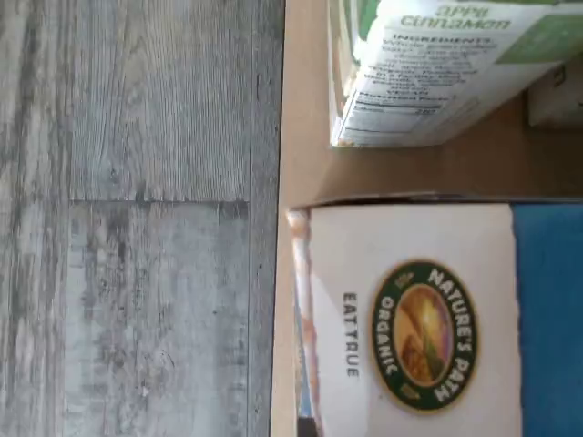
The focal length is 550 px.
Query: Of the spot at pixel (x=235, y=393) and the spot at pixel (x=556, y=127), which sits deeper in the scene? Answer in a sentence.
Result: That would be the spot at pixel (x=235, y=393).
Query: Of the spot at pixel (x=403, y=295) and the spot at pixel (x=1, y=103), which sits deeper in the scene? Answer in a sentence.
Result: That would be the spot at pixel (x=1, y=103).
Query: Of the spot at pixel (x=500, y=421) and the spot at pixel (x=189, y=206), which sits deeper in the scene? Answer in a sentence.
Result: That would be the spot at pixel (x=189, y=206).
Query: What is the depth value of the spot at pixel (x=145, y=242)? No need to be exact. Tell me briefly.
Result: About 40cm.
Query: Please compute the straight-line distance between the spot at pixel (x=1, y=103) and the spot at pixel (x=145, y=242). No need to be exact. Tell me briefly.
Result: 15cm or so.
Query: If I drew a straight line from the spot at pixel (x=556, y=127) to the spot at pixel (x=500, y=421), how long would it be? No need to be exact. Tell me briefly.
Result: Estimated: 24cm.
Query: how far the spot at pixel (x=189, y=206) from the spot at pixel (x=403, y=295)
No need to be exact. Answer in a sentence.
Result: That's roughly 31cm.
